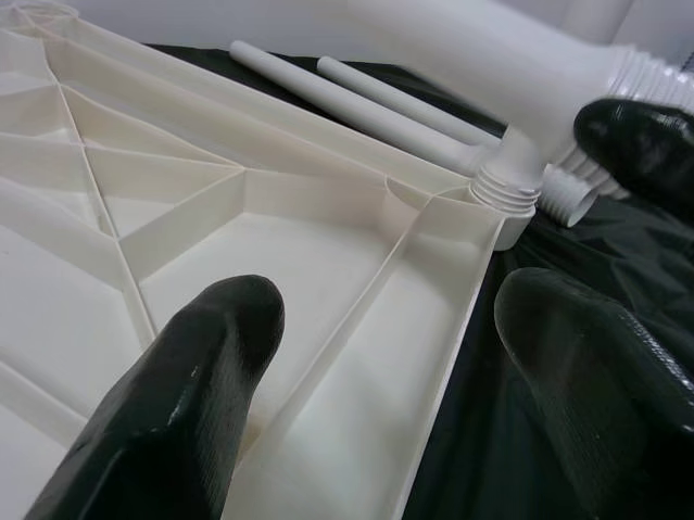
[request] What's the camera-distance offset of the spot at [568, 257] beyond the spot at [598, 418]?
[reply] 25.7 cm
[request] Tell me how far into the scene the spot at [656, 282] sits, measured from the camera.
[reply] 32.0 cm
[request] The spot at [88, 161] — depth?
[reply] 22.6 cm
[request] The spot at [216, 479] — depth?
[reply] 6.6 cm
